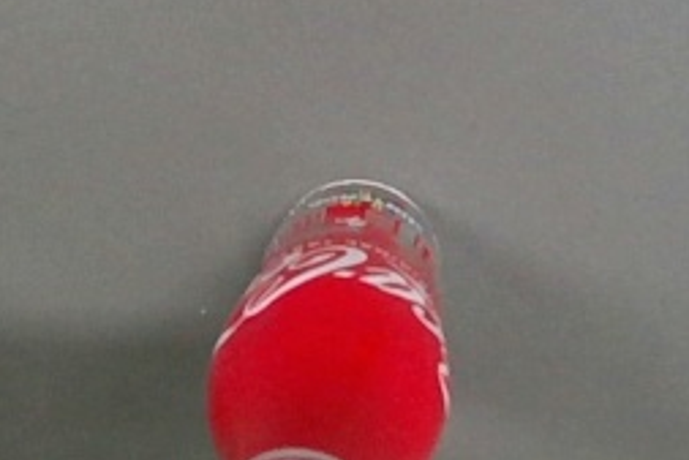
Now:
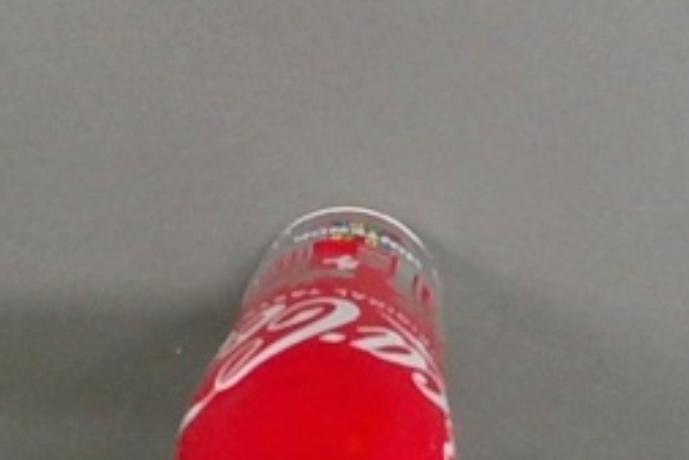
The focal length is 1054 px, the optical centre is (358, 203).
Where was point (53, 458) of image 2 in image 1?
[88, 411]
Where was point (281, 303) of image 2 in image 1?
[299, 251]
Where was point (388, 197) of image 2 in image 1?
[392, 171]
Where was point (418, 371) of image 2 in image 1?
[417, 305]
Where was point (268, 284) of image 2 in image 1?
[286, 241]
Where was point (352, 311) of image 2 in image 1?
[361, 256]
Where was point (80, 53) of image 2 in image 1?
[117, 41]
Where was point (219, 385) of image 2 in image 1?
[247, 312]
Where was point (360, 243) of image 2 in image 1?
[368, 208]
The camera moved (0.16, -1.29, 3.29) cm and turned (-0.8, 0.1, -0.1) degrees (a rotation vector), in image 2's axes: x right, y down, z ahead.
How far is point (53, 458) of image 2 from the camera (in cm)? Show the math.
Match in image 1: (88, 411)
Lens distortion: small
Without the rotation = (88, 411) rotated by (0.8, -0.1, 0.1) degrees = (86, 395)
Parallax in y = 395 - 458 = -63 px
Pixels from centre = 395 - 203 = 192 px
Depth = (focal length * move down - pixels from centre * move ahead) / parallax = (1054 * (-1.29) - 192 * 3.29) / (-63) = (-1359.66 - 631.68) / (-63) = -1991.34 / (-63) = 31.6 cm
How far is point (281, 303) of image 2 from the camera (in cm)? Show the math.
Match in image 1: (299, 251)
Lens distortion: small
Without the rotation = (299, 251) rotated by (0.8, -0.1, 0.1) degrees = (297, 236)
Parallax in y = 236 - 303 = -67 px
Pixels from centre = 236 - 203 = 33 px
Depth = (focal length * move down - pixels from centre * move ahead) / parallax = (1054 * (-1.29) - 33 * 3.29) / (-67) = (-1359.66 - 108.57) / (-67) = -1468.23 / (-67) = 21.9 cm
